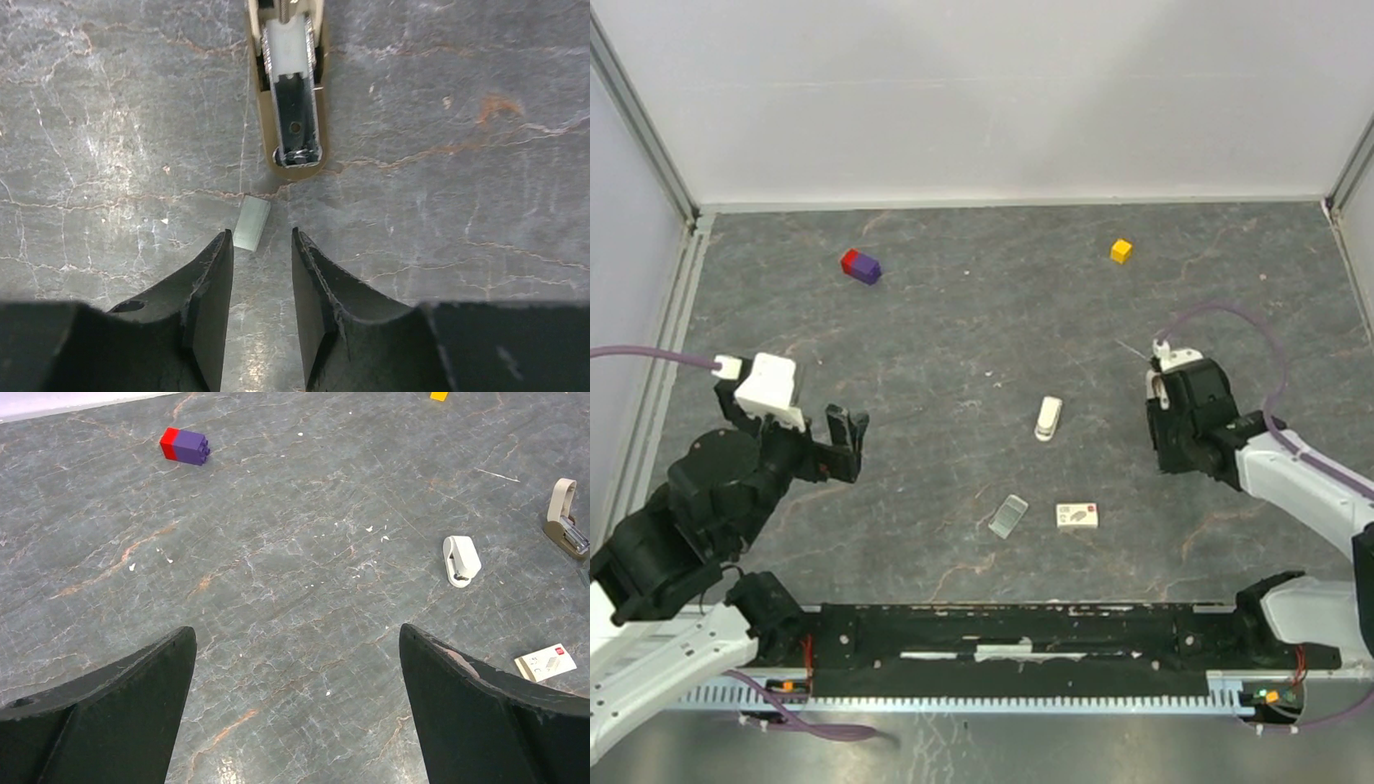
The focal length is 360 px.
The arm's lateral step to align the jaws with the open tan stapler @ 293,91 is 0.011 metres to the right.
For the fingertips to be even with the open tan stapler @ 293,91, the arm must advance 0.029 metres.
